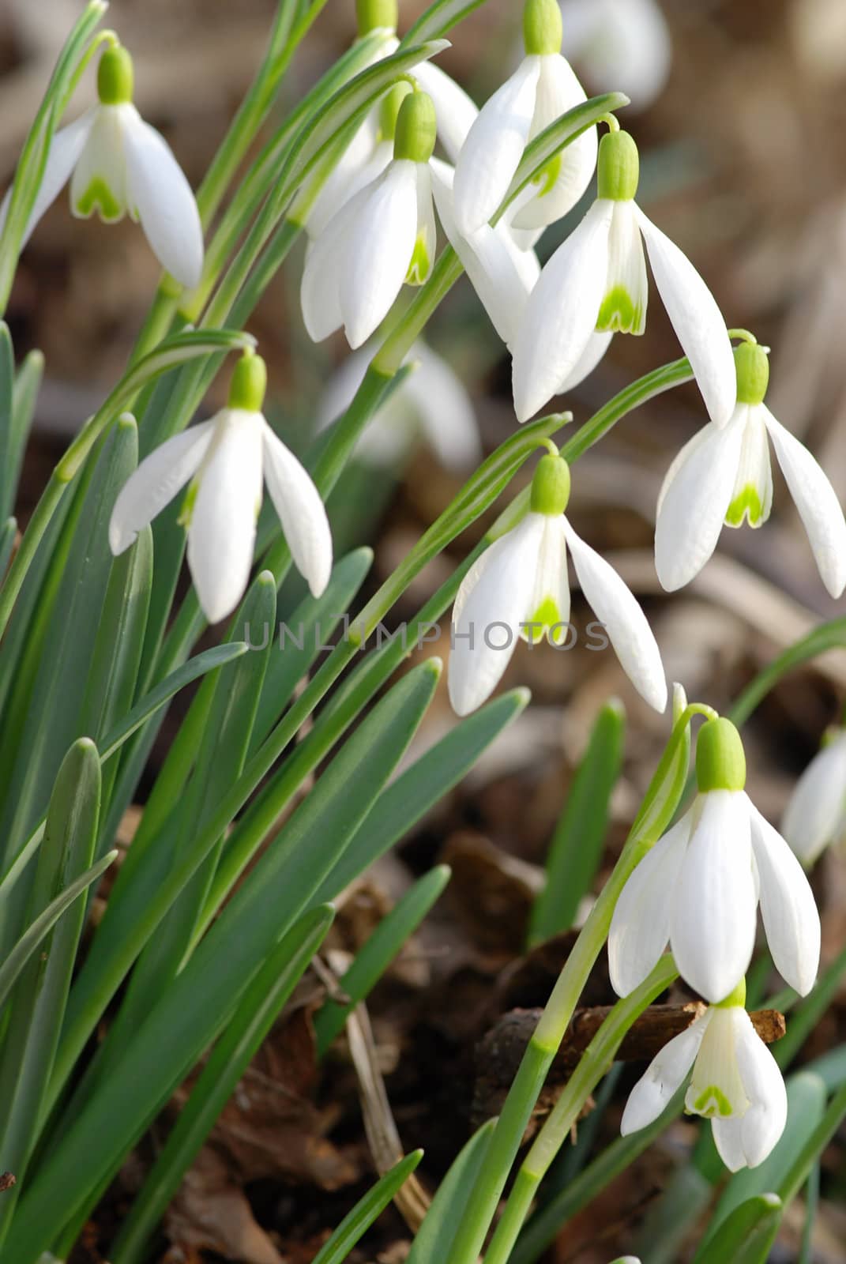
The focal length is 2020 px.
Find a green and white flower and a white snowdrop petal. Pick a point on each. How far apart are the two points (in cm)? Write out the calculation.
Green and white flower: at (227, 496), depth ~ 19.5 cm
White snowdrop petal: at (562, 313), depth ~ 20.5 cm
Difference in the image plane ~ 3.8 cm
Depth difference = 20.5 - 19.5 = 1.0 cm
Total distance = sqrt(difference in the image plane**2 + depth difference**2) = sqrt(3.8**2 + 1.0**2) = 3.9 cm
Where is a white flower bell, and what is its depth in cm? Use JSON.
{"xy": [618, 296], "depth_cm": 21.9}
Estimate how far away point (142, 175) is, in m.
0.237
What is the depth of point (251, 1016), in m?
0.259
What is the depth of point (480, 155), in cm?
20.7
